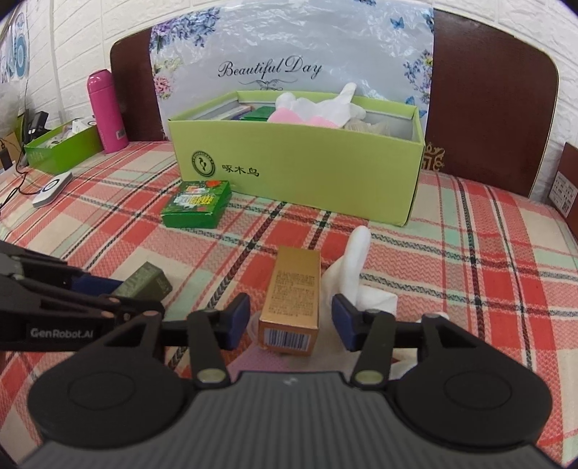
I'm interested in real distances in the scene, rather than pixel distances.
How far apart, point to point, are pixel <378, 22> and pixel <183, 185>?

About 32.7 centimetres, straight-line.

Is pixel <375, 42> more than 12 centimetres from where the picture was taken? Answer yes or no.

Yes.

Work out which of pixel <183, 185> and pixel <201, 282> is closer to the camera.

Pixel <201, 282>, it seems.

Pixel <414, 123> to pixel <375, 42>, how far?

They're about 12.9 centimetres apart.

